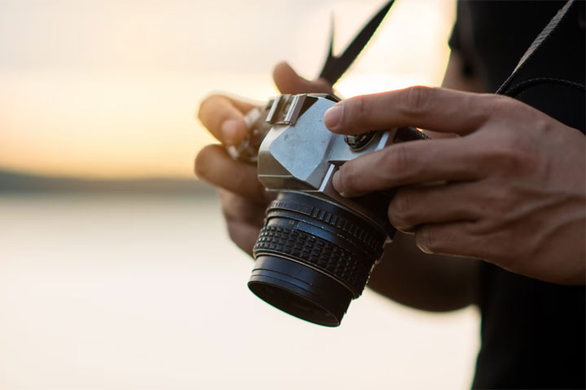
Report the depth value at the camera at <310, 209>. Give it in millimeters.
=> About 381 millimeters.
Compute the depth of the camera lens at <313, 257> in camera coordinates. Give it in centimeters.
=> Roughly 37.8 centimeters.
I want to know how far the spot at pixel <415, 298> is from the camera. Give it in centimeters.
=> Roughly 50.2 centimeters from the viewpoint.
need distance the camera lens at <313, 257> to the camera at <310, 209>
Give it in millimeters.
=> Estimated: 22 millimeters.
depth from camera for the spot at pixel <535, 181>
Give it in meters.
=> 0.330 meters from the camera.
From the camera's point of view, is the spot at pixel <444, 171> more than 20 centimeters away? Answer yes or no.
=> yes
